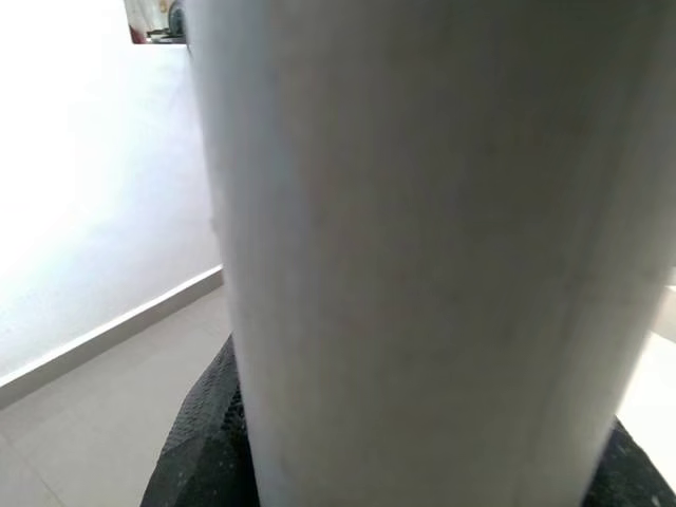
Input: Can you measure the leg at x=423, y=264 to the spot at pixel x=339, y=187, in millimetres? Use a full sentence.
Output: The straight-line distance between the leg at x=423, y=264 and the spot at pixel x=339, y=187 is 15 mm.
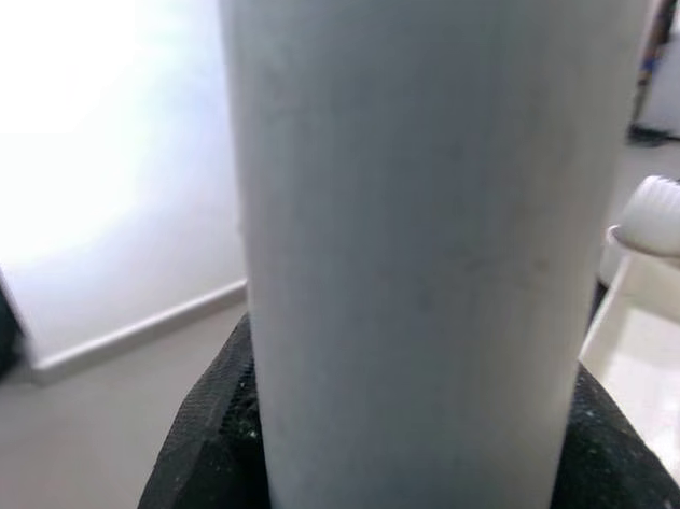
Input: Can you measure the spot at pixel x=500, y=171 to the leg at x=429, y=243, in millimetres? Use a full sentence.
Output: The straight-line distance between the spot at pixel x=500, y=171 and the leg at x=429, y=243 is 13 mm.
